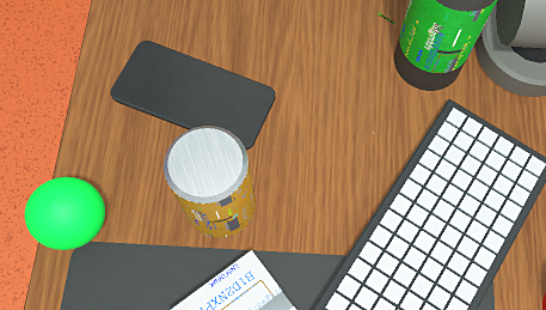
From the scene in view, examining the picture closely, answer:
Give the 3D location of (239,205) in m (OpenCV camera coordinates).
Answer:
(-0.027, 0.042, 0.537)

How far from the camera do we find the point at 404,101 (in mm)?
655

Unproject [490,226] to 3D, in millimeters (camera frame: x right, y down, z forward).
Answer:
(213, 70, 587)

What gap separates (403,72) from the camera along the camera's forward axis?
0.654 metres

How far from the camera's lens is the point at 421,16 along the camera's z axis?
557 mm

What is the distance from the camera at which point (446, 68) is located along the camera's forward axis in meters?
0.613

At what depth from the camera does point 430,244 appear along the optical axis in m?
0.580

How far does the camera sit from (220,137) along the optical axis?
51.3 cm

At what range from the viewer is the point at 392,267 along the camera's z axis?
22.58 inches

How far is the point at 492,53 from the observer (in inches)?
24.99

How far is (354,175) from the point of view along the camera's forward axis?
2.054 ft
